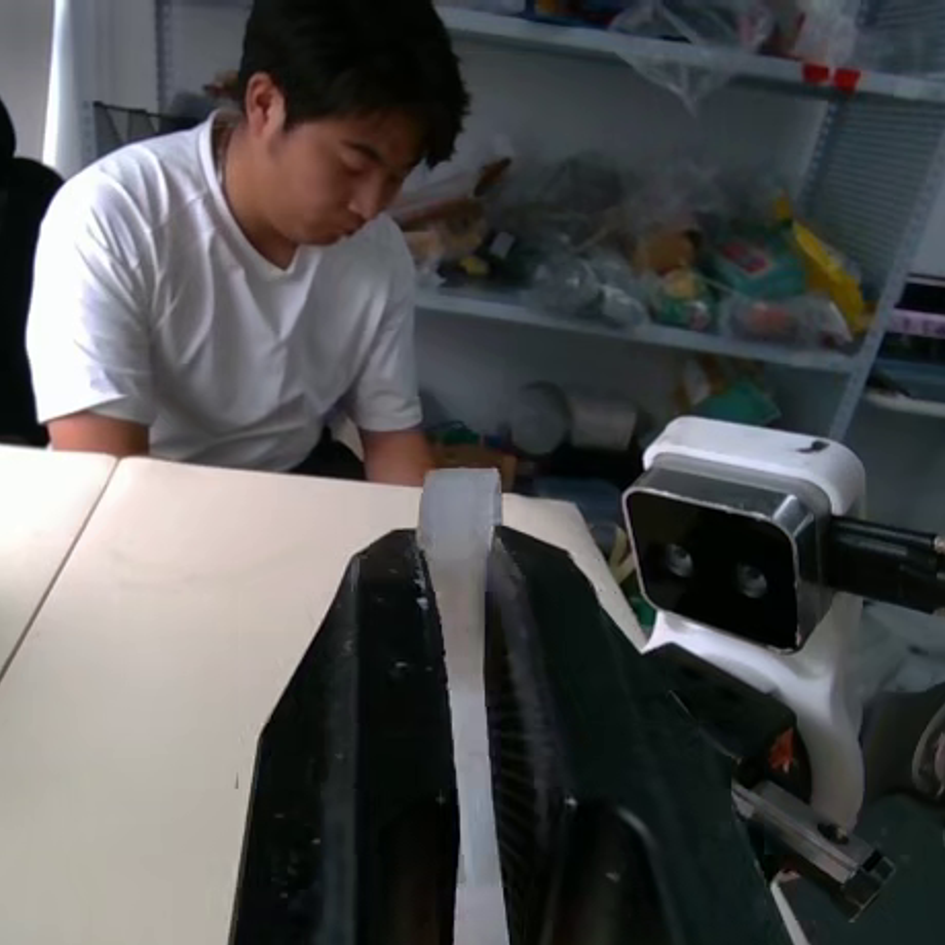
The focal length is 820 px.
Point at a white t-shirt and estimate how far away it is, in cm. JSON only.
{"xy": [167, 327], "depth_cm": 85.6}
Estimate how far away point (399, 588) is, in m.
0.079
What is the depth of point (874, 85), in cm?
127.5
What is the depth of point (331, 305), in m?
0.951
